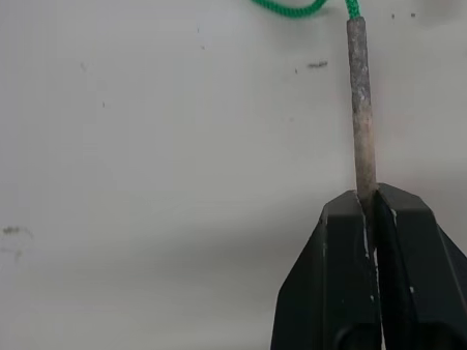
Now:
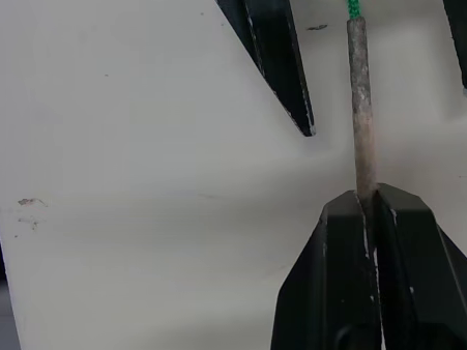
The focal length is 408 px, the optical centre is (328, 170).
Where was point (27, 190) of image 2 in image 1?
[13, 218]
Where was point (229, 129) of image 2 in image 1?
[227, 158]
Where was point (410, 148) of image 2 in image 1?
[413, 180]
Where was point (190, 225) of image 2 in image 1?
[183, 257]
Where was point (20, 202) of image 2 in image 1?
[4, 230]
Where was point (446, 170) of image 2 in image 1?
[450, 202]
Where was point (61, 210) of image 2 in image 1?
[48, 240]
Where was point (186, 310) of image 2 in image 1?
[176, 349]
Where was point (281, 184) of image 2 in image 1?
[279, 216]
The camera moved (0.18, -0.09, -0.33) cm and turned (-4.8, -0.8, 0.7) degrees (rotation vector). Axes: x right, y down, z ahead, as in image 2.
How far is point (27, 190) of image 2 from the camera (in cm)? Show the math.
Same point in image 1: (13, 218)
Lens distortion: too large to triangulate
Depth ≈ 11.3 cm
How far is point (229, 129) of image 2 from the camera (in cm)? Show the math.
Same point in image 1: (227, 158)
Lens distortion: small
With the camera's turn undone = (227, 158) rotated by (4.8, 0.8, -0.7) degrees = (232, 125)
Shift in y = 125 − 129 = -4 px, too small to triangulate
Depth ≈ 11.5 cm
